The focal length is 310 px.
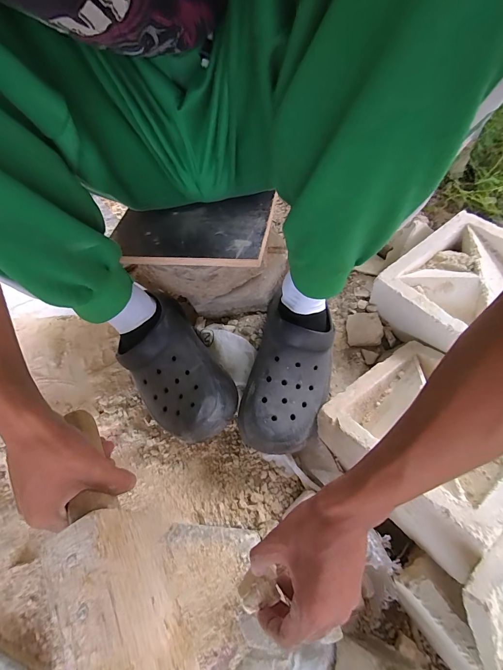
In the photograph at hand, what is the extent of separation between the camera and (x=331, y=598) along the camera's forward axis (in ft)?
0.794

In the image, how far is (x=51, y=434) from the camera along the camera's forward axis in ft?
0.888

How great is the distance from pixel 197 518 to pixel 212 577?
0.073 meters

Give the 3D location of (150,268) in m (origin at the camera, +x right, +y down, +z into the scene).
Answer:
(-0.157, -0.104, 0.489)

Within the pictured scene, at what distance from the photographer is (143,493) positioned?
402mm

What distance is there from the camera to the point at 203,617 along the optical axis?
32.1 centimetres

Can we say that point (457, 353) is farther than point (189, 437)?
No

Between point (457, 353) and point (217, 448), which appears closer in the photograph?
point (457, 353)

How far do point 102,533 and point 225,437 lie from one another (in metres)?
0.236

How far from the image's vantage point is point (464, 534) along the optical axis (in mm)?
279

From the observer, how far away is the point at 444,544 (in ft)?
1.022

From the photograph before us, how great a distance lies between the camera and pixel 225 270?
1.513ft

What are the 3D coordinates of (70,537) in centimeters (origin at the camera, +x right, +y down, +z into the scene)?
(-13.6, 15.2, 23.4)

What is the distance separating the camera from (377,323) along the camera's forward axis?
0.514 meters

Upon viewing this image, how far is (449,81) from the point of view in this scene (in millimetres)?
139

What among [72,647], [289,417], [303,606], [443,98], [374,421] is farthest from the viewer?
[374,421]

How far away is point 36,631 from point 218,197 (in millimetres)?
559

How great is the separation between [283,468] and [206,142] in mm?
412

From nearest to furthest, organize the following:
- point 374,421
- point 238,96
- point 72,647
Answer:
point 72,647
point 238,96
point 374,421

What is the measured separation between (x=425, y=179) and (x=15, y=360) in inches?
14.32

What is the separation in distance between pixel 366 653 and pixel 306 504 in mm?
182

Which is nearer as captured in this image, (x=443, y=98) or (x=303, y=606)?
(x=443, y=98)

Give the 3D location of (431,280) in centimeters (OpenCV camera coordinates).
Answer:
(26.8, -8.1, 46.7)
